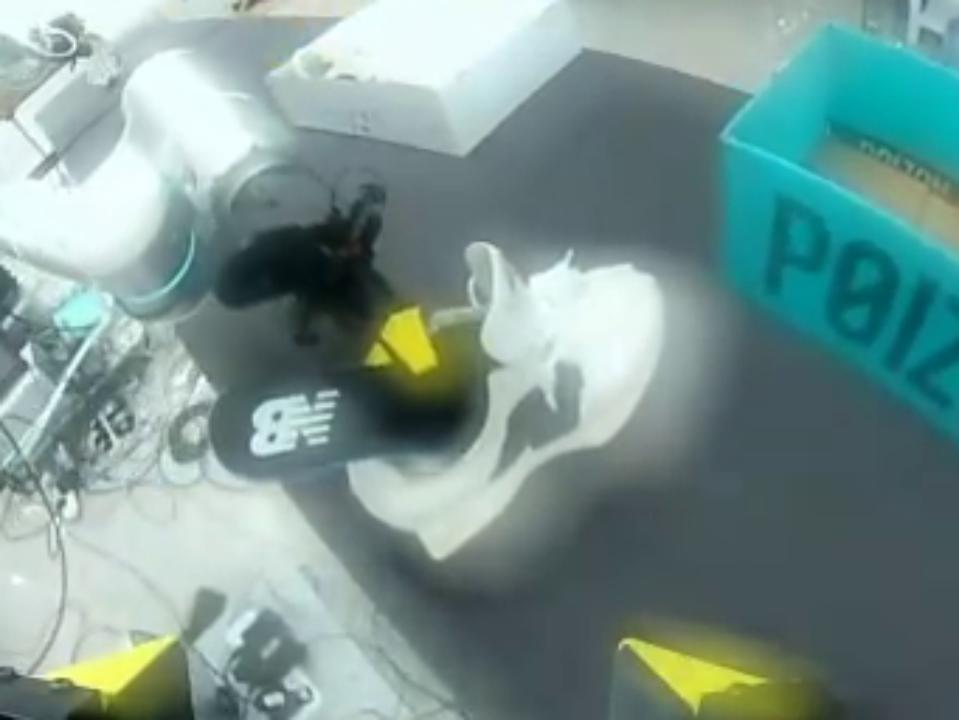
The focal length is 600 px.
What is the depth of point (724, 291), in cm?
45.7
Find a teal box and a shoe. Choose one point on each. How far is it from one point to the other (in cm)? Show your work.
Teal box: pixel (867, 279), depth ≈ 31.2 cm
Shoe: pixel (569, 336), depth ≈ 40.5 cm
Difference across the image ≈ 21.0 cm
Depth difference = 40.5 - 31.2 = 9.3 cm
Total distance = √(difference across the image² + depth difference²) = √(21.0² + 9.3²) = 23.0 cm
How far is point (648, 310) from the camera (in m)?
0.423
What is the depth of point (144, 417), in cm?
184.0
